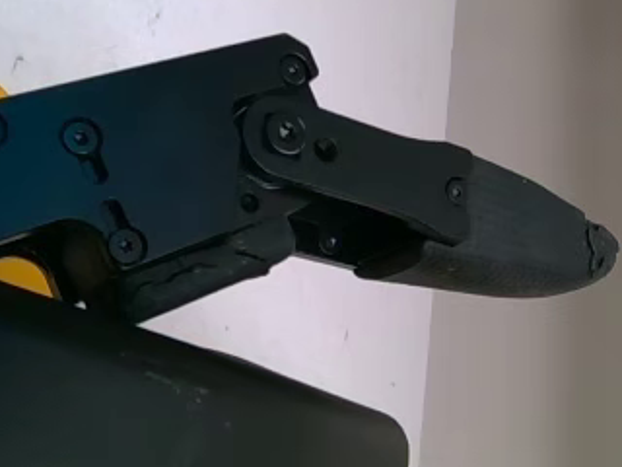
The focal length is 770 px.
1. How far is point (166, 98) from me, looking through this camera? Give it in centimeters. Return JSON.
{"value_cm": 8.5}
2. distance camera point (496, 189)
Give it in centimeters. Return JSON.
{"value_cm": 10.7}
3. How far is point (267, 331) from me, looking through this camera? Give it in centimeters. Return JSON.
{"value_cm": 40.2}
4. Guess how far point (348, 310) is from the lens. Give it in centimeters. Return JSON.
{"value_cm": 49.8}
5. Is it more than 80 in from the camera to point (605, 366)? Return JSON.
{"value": false}
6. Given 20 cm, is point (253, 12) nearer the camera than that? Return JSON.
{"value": false}
